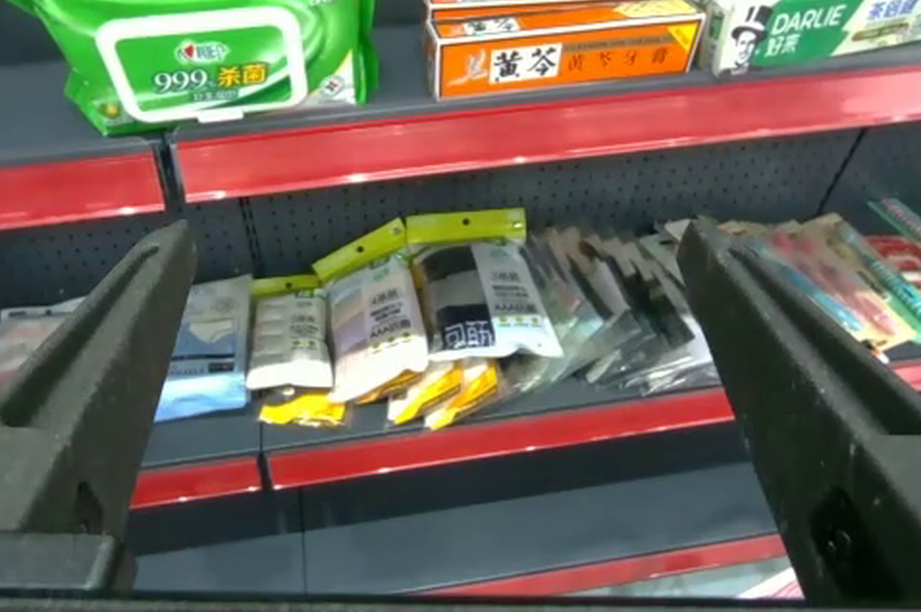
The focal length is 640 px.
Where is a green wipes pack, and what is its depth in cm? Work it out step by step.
Location: (214, 31)
Opposite edges: (62, 48), (372, 7)
Size in pixels = sqrt((372 - 62)^2 + (48 - 7)^2) = 313 px
True size: about 18.6 cm
Depth = focal length * true size / size in pixels = 640 * 18.6 / 313 = 38.0 cm
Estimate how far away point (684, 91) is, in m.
0.444
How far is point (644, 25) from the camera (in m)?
0.423
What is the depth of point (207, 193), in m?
0.427
